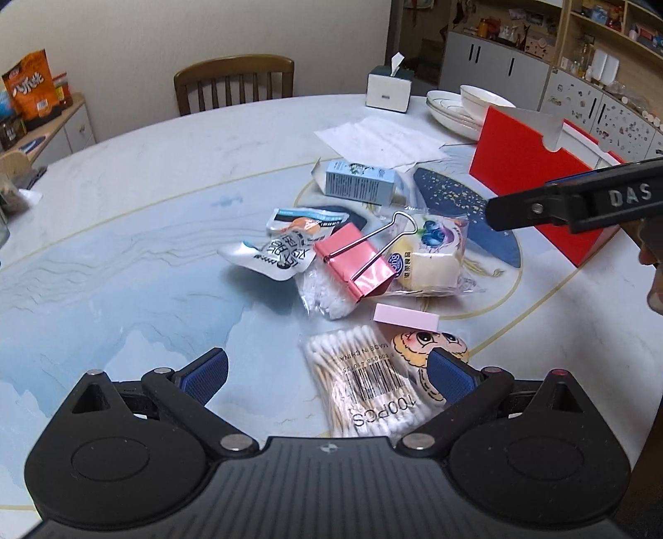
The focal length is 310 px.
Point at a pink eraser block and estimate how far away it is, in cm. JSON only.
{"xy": [406, 318], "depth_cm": 18.8}
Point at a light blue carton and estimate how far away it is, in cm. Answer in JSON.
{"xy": [361, 183], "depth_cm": 30.7}
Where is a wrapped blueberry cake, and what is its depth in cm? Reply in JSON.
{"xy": [431, 257], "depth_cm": 21.2}
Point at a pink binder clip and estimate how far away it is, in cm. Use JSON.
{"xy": [354, 265], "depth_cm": 20.5}
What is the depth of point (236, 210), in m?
0.304
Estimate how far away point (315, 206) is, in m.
0.314
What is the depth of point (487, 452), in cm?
5.1
